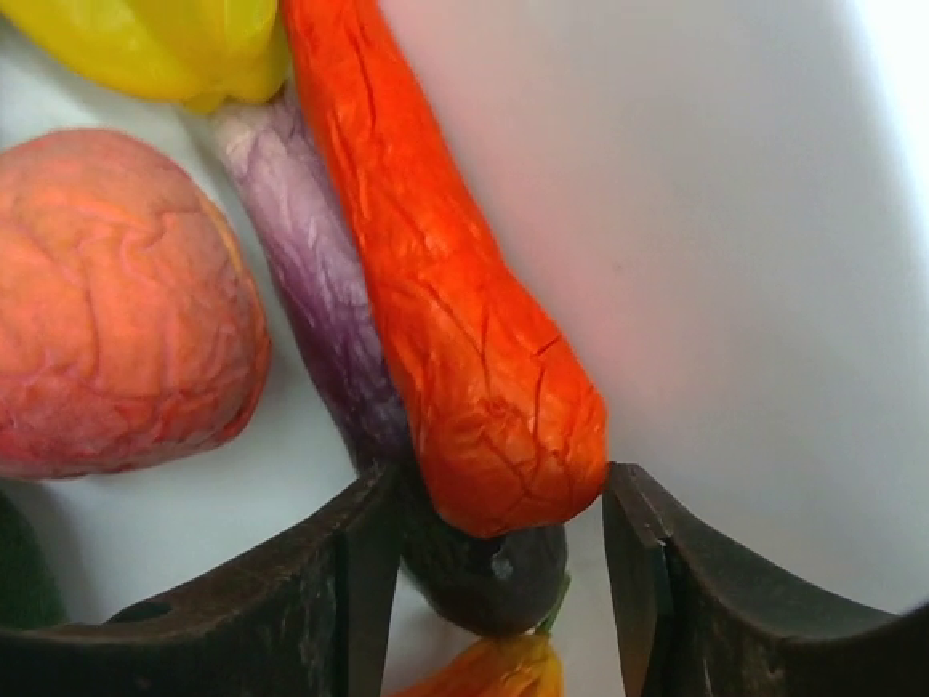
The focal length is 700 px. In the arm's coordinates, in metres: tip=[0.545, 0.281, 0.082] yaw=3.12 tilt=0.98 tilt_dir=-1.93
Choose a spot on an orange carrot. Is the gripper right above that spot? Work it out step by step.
Orange carrot: pixel (505, 407)
Where the gripper would land: (504, 474)
Offset right in the picture ≈ -0.006 m
Offset up in the picture ≈ 0.014 m
Picture right, in the arm's axes = (cos(yaw), sin(yaw)) = (cos(3.12), sin(3.12)) = (-1.000, 0.022)
Picture up, in the arm's axes = (-sin(yaw), cos(yaw)) = (-0.022, -1.000)
Move = offset right * picture right + offset up * picture up = -0.006 * (-1.000, 0.022) + 0.014 * (-0.022, -1.000) = (0.006, -0.014) m
Target = tip + move = (0.545, 0.281) + (0.006, -0.014) = (0.551, 0.267) m
Length of the move = sqrt(0.006^2 + (-0.014)^2) = 0.015 m
Lined up (within 0.02 m)? 0.015 < 0.02, so yes
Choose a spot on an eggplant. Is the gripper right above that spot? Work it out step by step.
Eggplant: pixel (487, 580)
Where the gripper would land: (504, 474)
Offset right in the picture ≈ 0.005 m, after correcting for the viewing angle (in raw pixels, the point is left of the landing spot)
Offset up in the picture ≈ -0.028 m
Picture right, in the arm's axes = (cos(yaw), sin(yaw)) = (cos(3.12), sin(3.12)) = (-1.000, 0.022)
Picture up, in the arm's axes = (-sin(yaw), cos(yaw)) = (-0.022, -1.000)
Move = offset right * picture right + offset up * picture up = 0.005 * (-1.000, 0.022) + (-0.028) * (-0.022, -1.000) = (-0.004, 0.028) m
Target = tip + move = (0.545, 0.281) + (-0.004, 0.028) = (0.541, 0.309) m
Length of the move = sqrt((-0.004)^2 + 0.028^2) = 0.028 m
Lined up (within 0.02 m)? 0.028 >= 0.02, so no
